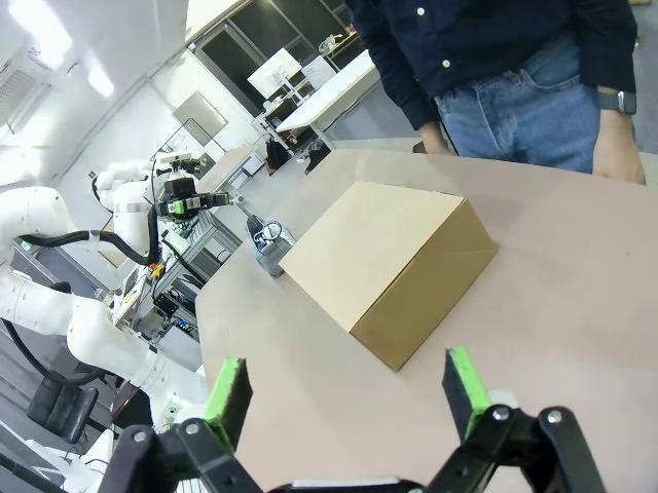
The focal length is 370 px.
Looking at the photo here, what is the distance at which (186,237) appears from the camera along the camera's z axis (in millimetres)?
2263

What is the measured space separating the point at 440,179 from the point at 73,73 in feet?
11.780

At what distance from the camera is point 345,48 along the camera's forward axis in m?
5.603

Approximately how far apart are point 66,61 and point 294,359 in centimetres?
332.0

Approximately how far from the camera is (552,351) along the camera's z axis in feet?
0.900

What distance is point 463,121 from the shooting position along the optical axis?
603 mm

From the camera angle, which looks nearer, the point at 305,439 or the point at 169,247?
the point at 305,439

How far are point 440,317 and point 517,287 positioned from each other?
0.293ft

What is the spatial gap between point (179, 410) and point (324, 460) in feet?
1.898

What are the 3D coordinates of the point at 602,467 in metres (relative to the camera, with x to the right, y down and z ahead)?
(0.194, 0.151, 0.181)

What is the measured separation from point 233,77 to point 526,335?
5992mm

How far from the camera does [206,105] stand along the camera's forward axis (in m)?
5.249

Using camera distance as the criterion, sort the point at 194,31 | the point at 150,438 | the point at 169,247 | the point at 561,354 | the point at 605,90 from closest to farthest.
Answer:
the point at 150,438
the point at 561,354
the point at 605,90
the point at 169,247
the point at 194,31

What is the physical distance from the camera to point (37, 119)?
2.575m

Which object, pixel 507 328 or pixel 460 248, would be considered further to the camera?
pixel 460 248

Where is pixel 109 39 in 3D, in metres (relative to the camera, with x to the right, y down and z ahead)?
(-2.088, -2.043, 2.674)

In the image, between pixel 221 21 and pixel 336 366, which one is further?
pixel 221 21

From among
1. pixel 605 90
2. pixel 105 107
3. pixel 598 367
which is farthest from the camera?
pixel 105 107

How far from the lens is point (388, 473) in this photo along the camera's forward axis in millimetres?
300

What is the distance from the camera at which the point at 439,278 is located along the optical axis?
37.1 cm

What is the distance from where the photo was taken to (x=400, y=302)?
369 millimetres

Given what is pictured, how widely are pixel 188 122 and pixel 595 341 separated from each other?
5.901 metres

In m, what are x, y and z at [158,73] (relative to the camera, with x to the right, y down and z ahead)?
(-2.615, -2.779, 4.822)
